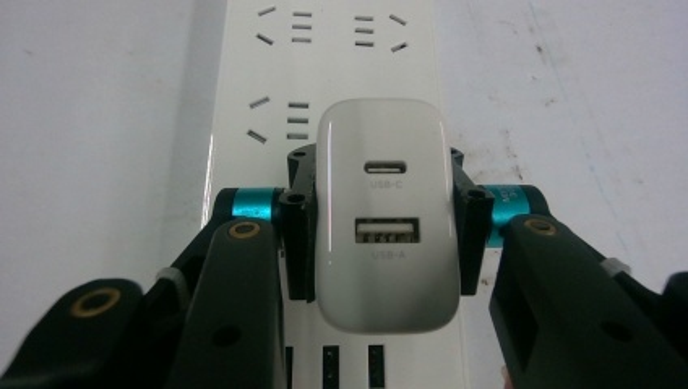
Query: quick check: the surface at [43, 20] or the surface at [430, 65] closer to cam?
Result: The surface at [430, 65]
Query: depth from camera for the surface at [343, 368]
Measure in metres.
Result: 0.106 metres
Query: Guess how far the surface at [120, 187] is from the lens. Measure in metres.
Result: 0.144 metres
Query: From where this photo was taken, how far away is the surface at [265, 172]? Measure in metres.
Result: 0.122 metres
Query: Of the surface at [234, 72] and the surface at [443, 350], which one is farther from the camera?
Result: The surface at [234, 72]
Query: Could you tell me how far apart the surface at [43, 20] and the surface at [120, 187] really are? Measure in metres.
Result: 0.094 metres
